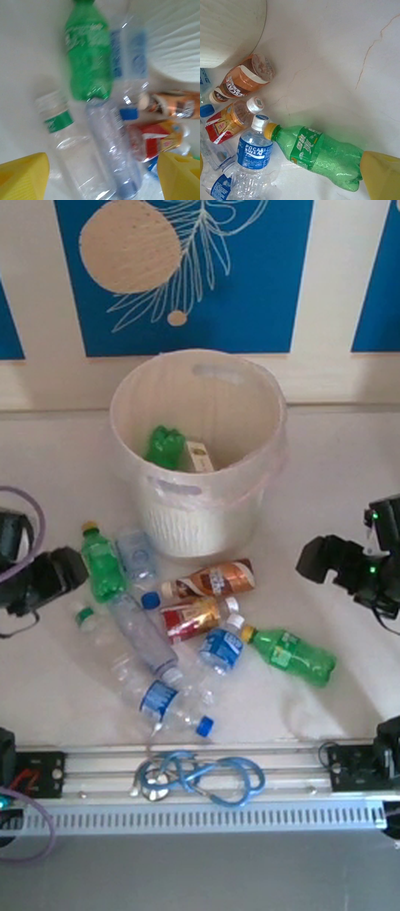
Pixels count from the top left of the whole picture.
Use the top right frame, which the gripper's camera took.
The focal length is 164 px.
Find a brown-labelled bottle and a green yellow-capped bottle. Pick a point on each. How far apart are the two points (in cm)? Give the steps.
Brown-labelled bottle: pixel (242, 81), depth ≈ 27.7 cm
Green yellow-capped bottle: pixel (321, 154), depth ≈ 22.5 cm
Offset in the image plane ≈ 16.1 cm
Depth offset = 27.7 - 22.5 = 5.2 cm
Total distance = √(offset in the image plane² + depth offset²) = √(16.1² + 5.2²) = 16.9 cm
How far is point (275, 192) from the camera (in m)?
0.34
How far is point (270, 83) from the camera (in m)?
0.32
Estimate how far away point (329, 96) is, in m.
0.27
